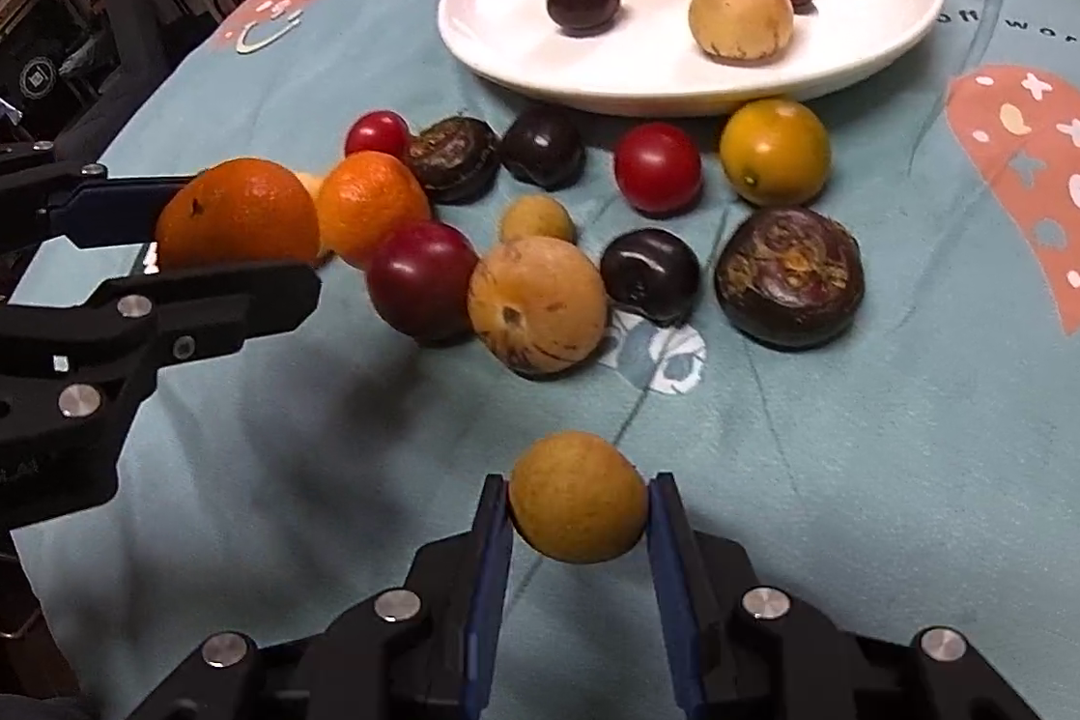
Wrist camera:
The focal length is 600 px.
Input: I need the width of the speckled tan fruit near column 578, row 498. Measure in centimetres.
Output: Something like 2.7 centimetres.
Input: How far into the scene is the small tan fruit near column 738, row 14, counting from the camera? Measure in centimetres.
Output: Somewhere near 20.6 centimetres.
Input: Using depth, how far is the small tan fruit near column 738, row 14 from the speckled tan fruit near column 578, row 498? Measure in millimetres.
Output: I get 199 millimetres.
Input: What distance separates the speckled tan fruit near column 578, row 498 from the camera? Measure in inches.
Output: Roughly 4.2 inches from the viewpoint.
